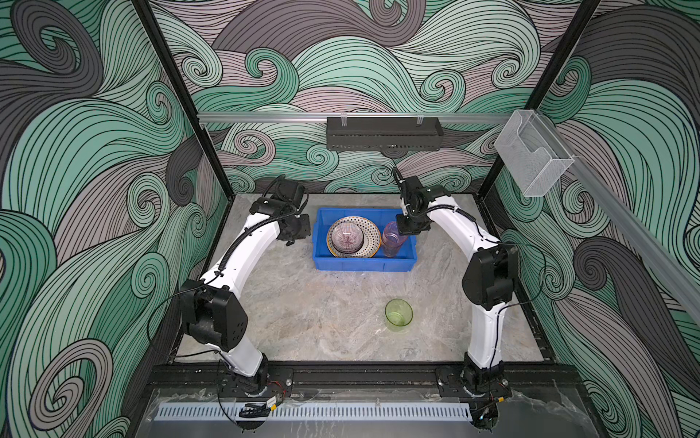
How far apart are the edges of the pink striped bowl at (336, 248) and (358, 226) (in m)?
0.113
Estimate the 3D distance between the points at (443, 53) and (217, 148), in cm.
89.8
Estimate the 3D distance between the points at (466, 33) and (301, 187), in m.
0.671
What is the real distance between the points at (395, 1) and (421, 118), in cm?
35.7
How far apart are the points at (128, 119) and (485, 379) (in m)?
1.110
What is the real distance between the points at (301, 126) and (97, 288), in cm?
76.8
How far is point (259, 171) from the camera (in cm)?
117.9
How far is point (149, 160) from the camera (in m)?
0.761
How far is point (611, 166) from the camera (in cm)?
67.4
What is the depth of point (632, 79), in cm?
64.1
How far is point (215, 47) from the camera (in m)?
0.809
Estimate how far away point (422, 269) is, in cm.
98.8
